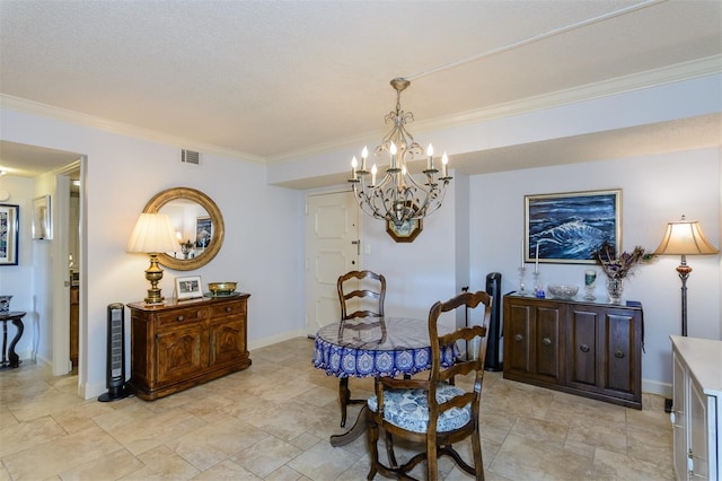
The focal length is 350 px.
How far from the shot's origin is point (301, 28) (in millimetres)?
1824

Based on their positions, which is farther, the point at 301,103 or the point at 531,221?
the point at 531,221

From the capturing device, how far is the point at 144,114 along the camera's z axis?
118 inches

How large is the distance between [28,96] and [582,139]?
13.6ft

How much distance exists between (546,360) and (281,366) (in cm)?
265

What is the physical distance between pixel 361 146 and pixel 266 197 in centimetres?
166

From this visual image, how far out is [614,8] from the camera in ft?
5.53

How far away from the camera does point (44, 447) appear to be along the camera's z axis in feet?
7.54

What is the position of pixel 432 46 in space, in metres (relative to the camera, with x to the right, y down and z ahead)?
(0.40, -1.09, 1.99)

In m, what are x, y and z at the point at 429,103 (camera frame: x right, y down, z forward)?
(0.54, -1.08, 2.77)

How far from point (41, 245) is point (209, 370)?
8.35 ft

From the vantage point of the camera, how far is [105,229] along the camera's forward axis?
316 cm

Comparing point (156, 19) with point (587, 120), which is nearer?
point (156, 19)

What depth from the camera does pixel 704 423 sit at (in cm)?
135

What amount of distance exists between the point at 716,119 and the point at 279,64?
2.82 m

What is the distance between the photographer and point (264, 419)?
105 inches

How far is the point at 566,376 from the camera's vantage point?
10.2 feet

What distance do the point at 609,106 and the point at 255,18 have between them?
2.38 metres

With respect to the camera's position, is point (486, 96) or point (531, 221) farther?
point (531, 221)

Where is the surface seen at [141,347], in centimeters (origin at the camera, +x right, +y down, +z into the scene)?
(-190, 93, 306)

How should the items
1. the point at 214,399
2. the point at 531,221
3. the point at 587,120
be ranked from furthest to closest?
the point at 531,221, the point at 214,399, the point at 587,120

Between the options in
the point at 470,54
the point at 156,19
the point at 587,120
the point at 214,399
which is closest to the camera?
the point at 156,19

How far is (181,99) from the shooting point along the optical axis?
8.83 feet
